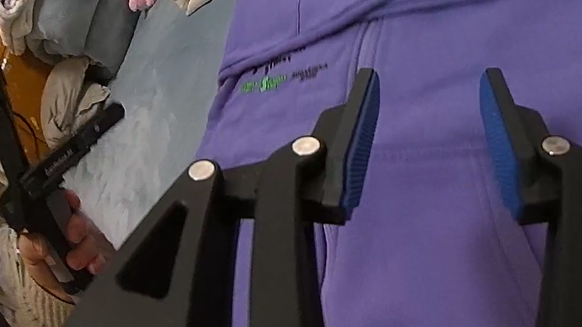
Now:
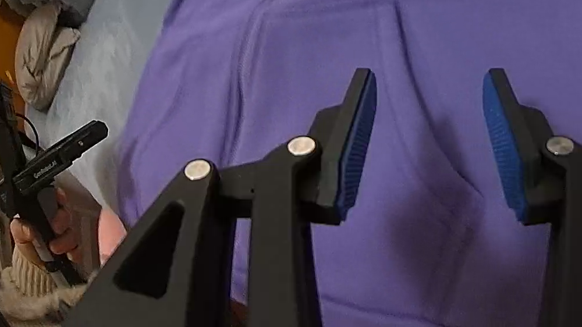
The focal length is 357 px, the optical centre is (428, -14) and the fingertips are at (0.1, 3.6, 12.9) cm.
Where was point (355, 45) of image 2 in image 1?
[459, 200]
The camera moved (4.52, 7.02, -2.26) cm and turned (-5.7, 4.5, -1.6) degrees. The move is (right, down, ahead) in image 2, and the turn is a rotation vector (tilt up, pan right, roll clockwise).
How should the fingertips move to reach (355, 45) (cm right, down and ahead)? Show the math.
Same point in image 1: (459, 200)
Lens distortion: too large to triangulate
Depth ~ 21.5 cm
Right of the camera = (x - centre x) * depth / focal length = (355 - 428) * 21.5 / 357 = -4.4 cm
Down from the camera = (y - centre y) * depth / focal length = (45 - (-14)) * 21.5 / 357 = 3.6 cm
From the fingertips = (right, down, depth) - fingertips = (-4.4, 3.6, 21.5) - (0.1, 3.6, 12.9) = (-4.5, 0.0, 8.6) cm
Between the fingers? no
